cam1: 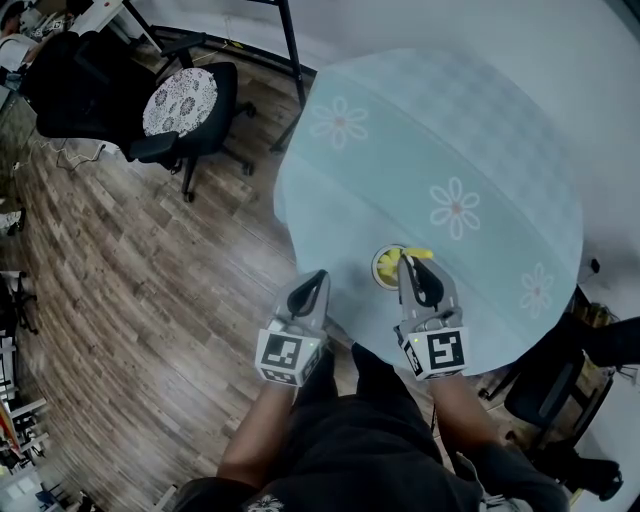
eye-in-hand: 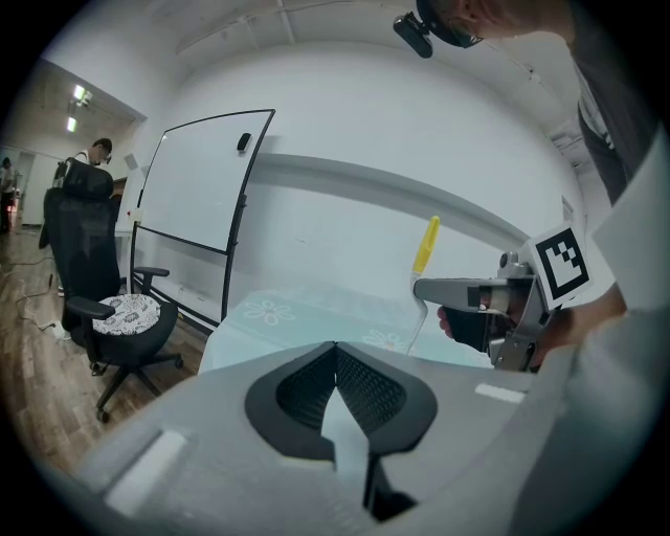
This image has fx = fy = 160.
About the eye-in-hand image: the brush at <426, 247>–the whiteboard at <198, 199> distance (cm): 118.6
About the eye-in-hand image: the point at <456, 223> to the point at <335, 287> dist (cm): 98.2
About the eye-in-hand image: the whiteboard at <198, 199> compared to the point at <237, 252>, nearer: whiteboard at <198, 199>
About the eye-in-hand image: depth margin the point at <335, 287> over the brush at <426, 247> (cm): 83.0
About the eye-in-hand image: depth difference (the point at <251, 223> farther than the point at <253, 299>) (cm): 55.0
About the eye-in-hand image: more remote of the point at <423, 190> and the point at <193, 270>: point at <193, 270>
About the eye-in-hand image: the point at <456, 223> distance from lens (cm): 95.3
